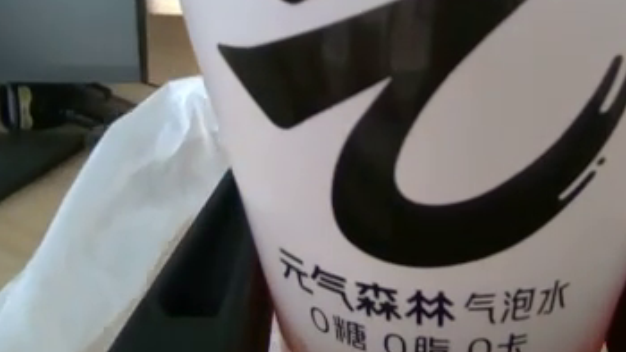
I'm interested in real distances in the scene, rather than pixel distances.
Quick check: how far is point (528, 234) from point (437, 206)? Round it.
1 cm.

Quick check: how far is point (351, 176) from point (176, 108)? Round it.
36 cm.

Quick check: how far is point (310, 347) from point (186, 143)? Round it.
34 cm.

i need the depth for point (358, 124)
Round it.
6 cm.

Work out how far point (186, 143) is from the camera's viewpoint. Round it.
42 cm.

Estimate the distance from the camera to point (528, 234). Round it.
7 cm.

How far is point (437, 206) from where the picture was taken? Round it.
6 cm.

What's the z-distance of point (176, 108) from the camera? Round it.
40 cm.

